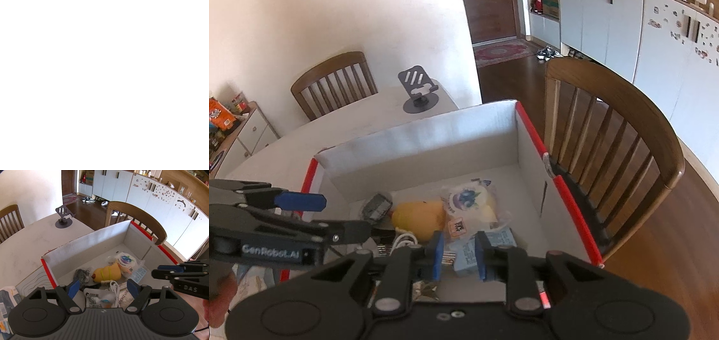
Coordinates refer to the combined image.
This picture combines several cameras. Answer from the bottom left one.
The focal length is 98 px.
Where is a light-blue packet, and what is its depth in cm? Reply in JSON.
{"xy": [140, 273], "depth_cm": 27.0}
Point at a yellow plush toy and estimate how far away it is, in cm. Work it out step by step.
Pixel: (108, 273)
Endpoints: (93, 279), (120, 270)
Size in the image = sqrt((120 - 93)^2 + (279 - 270)^2) = 28 px
Real size: about 7.4 cm
Depth = focal length * real size / size in the image = 98 * 7.4 / 28 = 25.9 cm
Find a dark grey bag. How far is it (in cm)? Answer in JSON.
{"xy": [81, 276], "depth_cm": 24.5}
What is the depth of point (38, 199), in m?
0.769
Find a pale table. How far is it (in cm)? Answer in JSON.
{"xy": [26, 248], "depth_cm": 30.3}
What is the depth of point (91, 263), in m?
0.307
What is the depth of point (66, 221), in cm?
41.7
